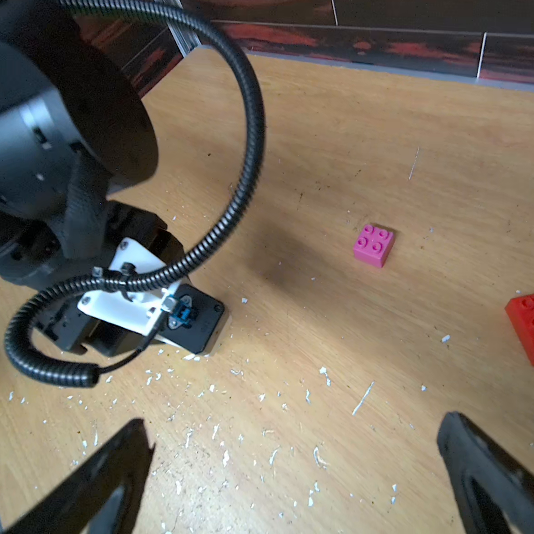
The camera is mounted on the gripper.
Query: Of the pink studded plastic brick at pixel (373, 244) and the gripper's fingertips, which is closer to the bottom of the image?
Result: The gripper's fingertips
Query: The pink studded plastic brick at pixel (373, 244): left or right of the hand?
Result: Right
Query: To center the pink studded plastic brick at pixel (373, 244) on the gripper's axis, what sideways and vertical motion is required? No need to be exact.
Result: 8 centimeters to the right, then 4 centimeters down
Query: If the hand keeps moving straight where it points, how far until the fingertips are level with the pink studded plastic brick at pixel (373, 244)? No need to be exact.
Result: 22 centimeters
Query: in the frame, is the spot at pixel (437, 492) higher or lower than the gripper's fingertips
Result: Lower
